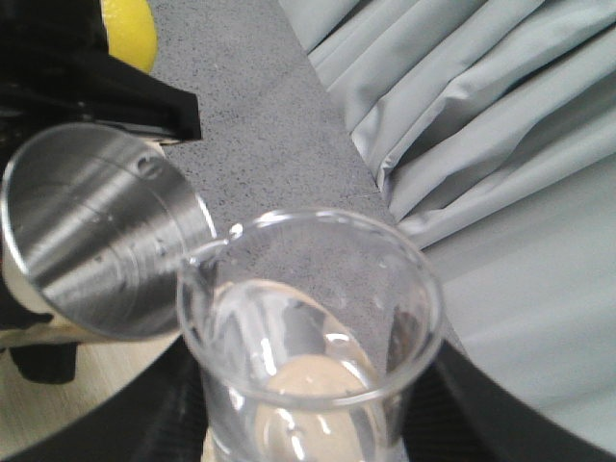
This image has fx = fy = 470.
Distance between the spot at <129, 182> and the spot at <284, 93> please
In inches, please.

Around 16.9 inches.

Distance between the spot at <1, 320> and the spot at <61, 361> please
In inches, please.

Around 1.3 inches.

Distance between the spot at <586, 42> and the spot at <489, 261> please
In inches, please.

Around 9.7 inches.

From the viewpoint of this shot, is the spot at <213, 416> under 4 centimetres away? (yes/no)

no

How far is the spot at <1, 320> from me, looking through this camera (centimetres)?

9.4 centimetres.

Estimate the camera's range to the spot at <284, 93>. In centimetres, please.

The spot at <284, 93> sits about 51.4 centimetres away.

